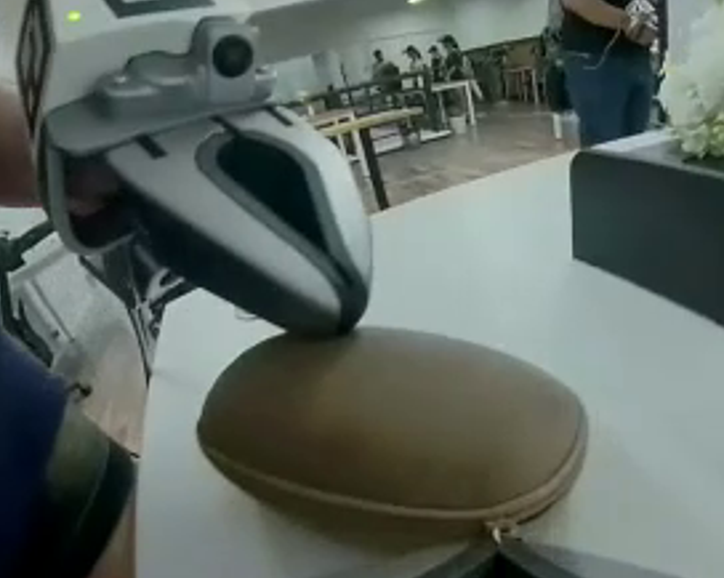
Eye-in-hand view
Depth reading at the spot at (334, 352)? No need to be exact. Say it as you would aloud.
Fourteen centimetres

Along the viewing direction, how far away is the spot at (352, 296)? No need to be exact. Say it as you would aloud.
Fourteen centimetres

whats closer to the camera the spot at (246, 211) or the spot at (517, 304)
The spot at (246, 211)

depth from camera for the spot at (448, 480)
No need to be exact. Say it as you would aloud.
Eleven centimetres

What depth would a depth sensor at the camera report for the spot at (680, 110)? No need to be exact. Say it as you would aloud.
Twenty-three centimetres

